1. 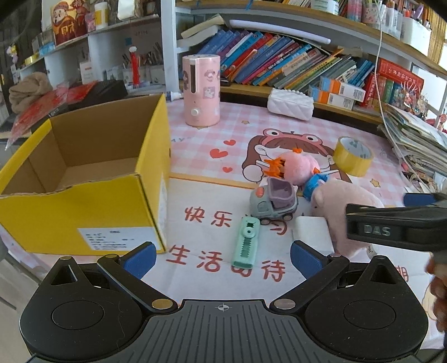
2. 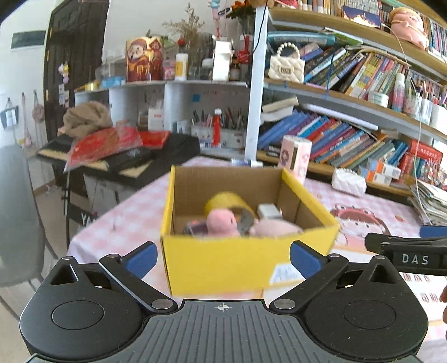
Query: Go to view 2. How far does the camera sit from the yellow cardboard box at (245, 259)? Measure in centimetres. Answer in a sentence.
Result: The yellow cardboard box at (245, 259) sits 24.5 centimetres from the camera.
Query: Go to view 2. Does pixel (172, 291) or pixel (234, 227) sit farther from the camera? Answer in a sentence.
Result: Out of pixel (172, 291) and pixel (234, 227), the one further from the camera is pixel (234, 227).
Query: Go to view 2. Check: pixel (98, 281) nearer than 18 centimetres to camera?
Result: yes
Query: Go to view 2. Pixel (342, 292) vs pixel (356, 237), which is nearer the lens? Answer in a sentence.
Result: Weighing pixel (342, 292) against pixel (356, 237) for camera distance, the nearer is pixel (342, 292).
